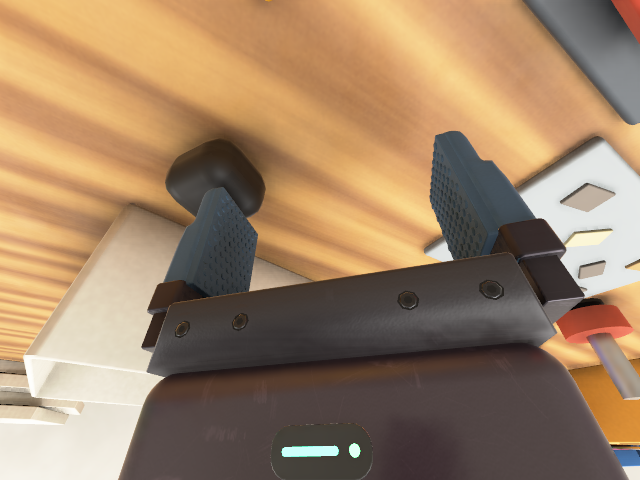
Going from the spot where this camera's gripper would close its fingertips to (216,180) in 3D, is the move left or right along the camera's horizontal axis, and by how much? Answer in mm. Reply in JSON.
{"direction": "left", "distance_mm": 59}

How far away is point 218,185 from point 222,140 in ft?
0.088

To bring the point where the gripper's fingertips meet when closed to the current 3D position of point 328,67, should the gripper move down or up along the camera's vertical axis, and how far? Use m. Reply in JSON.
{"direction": "up", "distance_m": 0.060}

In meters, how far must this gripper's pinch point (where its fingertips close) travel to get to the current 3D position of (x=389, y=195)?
0.075

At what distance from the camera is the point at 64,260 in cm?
26.2

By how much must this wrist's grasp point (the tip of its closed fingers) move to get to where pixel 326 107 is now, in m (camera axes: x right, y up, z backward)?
(-0.002, 0.048, -0.011)

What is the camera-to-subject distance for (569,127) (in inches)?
5.79

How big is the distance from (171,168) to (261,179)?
49 millimetres

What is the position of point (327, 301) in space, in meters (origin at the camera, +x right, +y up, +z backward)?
(0.002, -0.016, -0.066)

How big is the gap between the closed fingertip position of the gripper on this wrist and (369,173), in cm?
5.6

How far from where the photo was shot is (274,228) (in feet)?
0.719

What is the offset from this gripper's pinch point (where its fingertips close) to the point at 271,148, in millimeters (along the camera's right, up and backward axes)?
(-35, 33, -31)

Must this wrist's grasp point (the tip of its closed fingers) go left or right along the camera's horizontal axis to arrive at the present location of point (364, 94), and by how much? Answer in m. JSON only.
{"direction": "right", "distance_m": 0.018}

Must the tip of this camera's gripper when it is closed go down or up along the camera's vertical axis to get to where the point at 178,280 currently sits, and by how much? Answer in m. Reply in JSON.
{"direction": "down", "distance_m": 0.037}

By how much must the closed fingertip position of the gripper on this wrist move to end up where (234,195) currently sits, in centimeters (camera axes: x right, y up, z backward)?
(-5.2, 0.2, -1.5)

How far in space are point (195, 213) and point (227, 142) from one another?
0.150 feet

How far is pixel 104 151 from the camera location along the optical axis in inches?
6.43

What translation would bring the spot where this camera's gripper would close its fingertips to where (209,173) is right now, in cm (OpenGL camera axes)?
(-6.2, 1.1, -0.5)

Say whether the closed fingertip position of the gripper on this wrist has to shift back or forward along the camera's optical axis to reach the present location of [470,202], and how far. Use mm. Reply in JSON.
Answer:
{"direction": "back", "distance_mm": 47}

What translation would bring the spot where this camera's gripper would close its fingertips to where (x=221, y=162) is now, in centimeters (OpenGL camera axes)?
(-5.6, 1.7, -0.6)
